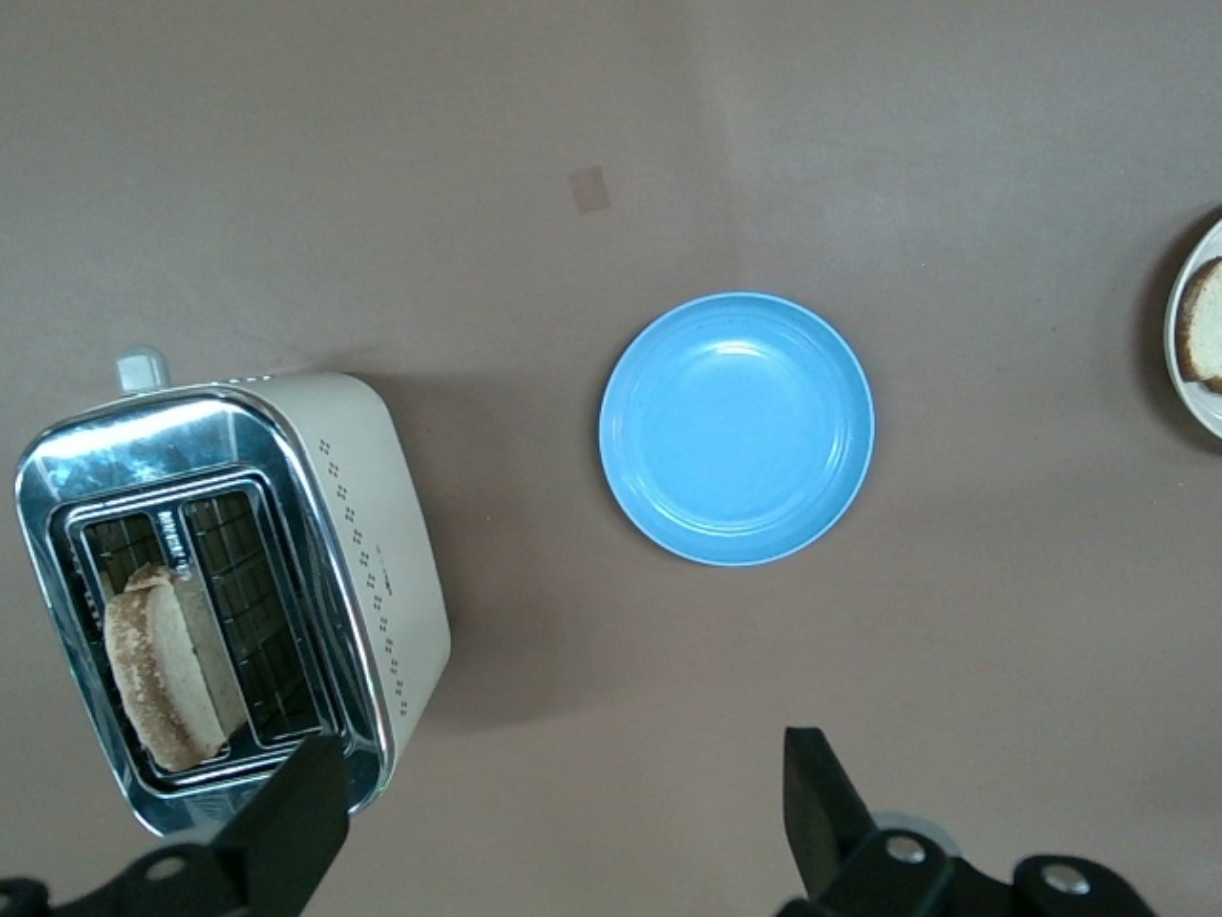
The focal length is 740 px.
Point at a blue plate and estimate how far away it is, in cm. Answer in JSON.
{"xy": [736, 425], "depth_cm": 54.7}
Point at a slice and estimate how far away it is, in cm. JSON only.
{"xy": [167, 658], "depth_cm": 35.5}
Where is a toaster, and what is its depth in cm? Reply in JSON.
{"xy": [264, 486], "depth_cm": 37.3}
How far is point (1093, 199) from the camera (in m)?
0.534
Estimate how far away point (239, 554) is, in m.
0.416
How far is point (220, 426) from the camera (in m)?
0.366
